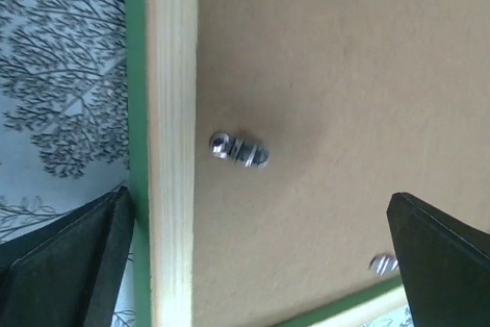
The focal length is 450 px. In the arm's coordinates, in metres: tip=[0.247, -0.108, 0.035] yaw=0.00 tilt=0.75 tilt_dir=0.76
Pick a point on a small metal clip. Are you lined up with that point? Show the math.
Small metal clip: at (230, 147)
Going straight down, the gripper lands at: (229, 173)
Gap right in the image ≈ 0.000 m
Gap up in the image ≈ 0.011 m
Image right, in the arm's axes = (cos(yaw), sin(yaw)) = (cos(0.00), sin(0.00)) = (1.000, 0.000)
Image up, in the arm's axes = (-sin(yaw), cos(yaw)) = (0.000, 1.000)
Move = gap right × image right + gap up × image up = 0.000 × (1.000, 0.000) + 0.011 × (0.000, 1.000) = (0.000, 0.011) m
New position = tip + move = (0.247, -0.108) + (0.000, 0.011) = (0.247, -0.097) m
Length of the move = √(0.000² + 0.011²) = 0.011 m
Lined up (within 0.02 m)? 0.011 < 0.02, so yes
